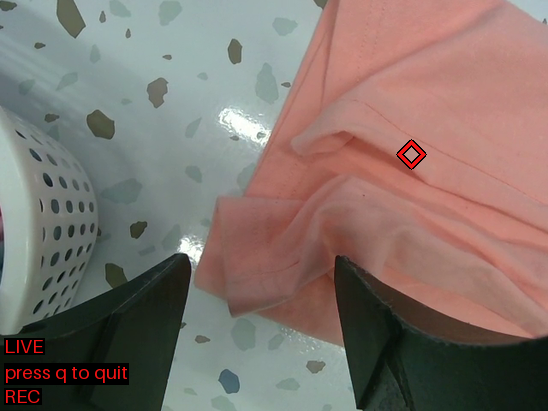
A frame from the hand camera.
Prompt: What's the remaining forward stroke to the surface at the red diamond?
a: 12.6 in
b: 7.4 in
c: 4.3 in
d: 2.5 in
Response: d

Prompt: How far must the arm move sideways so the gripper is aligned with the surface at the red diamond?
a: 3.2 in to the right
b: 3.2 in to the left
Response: a

